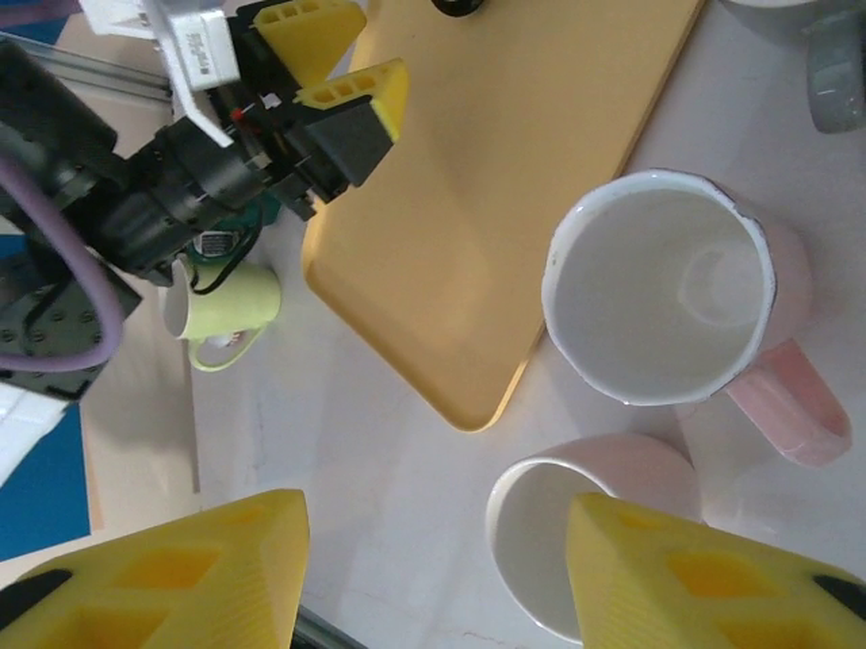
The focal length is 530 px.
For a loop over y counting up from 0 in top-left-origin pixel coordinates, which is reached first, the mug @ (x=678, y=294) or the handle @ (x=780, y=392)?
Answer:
the mug
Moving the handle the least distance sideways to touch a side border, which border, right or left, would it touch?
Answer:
right
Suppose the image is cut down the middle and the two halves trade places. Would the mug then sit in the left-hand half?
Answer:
yes
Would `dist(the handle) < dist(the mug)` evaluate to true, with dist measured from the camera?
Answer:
yes
